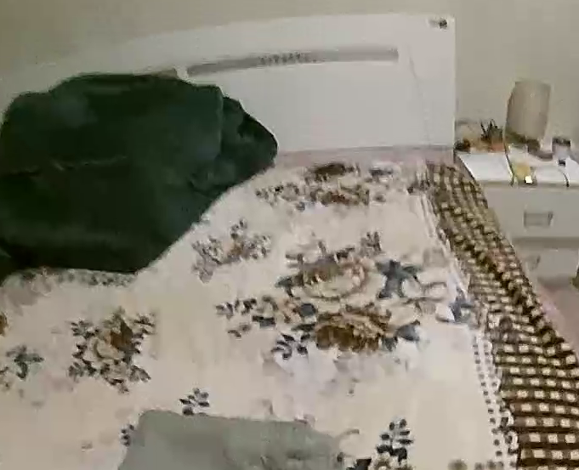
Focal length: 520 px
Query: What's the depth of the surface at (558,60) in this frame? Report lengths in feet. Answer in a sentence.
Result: Relative to the camera, the surface at (558,60) sits at a depth of 5.1 feet.
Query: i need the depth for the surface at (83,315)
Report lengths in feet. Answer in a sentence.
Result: The surface at (83,315) sits 3.2 feet from the camera.
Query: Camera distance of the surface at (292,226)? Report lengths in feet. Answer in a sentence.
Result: The camera depth at the surface at (292,226) is 4.0 feet.
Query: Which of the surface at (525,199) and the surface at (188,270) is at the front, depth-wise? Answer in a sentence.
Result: In the comparison between the surface at (525,199) and the surface at (188,270), the closer to the camera is the surface at (188,270).
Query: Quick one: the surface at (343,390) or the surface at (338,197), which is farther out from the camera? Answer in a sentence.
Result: When the surface at (338,197) and the surface at (343,390) are compared by camera distance, the farther is the surface at (338,197).
